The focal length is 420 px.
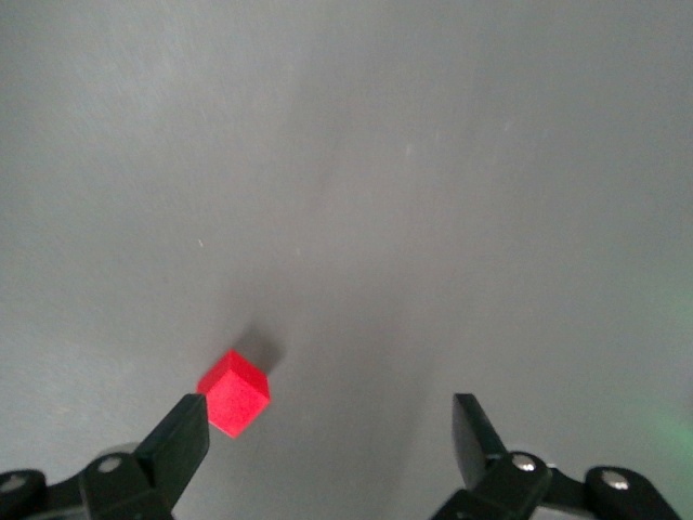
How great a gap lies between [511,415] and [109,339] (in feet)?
1.07

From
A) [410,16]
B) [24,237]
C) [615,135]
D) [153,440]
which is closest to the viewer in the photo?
[153,440]

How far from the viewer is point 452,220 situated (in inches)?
12.93

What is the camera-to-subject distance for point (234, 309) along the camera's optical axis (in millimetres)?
293

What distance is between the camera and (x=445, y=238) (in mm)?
329

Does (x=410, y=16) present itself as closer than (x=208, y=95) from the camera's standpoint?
No

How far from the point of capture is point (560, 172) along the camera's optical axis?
1.143 ft

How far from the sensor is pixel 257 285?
0.968 ft

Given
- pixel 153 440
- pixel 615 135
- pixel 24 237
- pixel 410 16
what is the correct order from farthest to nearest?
pixel 615 135 → pixel 410 16 → pixel 24 237 → pixel 153 440

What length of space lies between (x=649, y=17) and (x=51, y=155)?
46.7 cm

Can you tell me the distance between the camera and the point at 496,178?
334mm

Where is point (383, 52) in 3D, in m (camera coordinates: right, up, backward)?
(0.025, 0.149, -0.297)

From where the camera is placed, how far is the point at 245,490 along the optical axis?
1.028ft

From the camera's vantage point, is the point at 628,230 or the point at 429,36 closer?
the point at 429,36

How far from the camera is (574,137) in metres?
0.35

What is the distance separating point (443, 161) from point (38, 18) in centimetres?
27.2

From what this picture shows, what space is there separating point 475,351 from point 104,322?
0.28 metres

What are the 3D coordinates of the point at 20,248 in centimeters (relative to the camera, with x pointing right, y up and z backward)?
(-20.2, 0.8, -25.4)

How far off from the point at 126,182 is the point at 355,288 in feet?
0.56

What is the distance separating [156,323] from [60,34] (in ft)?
0.60

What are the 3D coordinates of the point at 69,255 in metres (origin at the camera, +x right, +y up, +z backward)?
(-0.176, 0.004, -0.262)

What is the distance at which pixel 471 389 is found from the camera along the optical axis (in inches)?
13.96

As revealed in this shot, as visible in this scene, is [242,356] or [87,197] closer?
[87,197]
